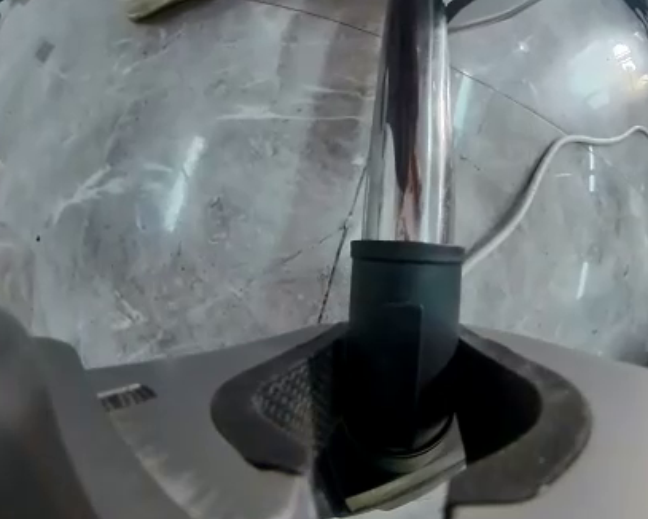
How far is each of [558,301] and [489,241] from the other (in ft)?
0.355

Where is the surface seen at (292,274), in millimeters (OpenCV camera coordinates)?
(-21, 10, 166)

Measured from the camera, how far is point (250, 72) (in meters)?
0.152

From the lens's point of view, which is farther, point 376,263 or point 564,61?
point 564,61

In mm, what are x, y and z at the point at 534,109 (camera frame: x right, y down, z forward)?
(196, -140, 140)

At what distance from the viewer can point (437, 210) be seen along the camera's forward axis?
8.0 centimetres

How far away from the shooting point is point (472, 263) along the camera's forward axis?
0.156 m

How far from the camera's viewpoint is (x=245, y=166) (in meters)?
0.160

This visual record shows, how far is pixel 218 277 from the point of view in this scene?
169 mm

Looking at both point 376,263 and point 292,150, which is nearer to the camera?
point 376,263

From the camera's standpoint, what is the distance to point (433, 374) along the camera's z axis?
83 millimetres

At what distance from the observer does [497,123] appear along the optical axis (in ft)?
0.475

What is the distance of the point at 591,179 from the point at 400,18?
266 millimetres

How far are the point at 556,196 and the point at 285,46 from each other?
0.277 meters

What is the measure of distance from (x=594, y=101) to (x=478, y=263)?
11.45 inches

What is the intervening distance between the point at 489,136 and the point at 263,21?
21.9cm

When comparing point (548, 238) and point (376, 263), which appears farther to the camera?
point (548, 238)

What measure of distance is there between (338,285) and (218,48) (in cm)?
20.7

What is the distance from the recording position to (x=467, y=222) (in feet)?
0.512

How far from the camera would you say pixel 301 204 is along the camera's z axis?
16.1cm

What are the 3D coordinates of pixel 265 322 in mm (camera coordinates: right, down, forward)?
(-40, 42, 171)
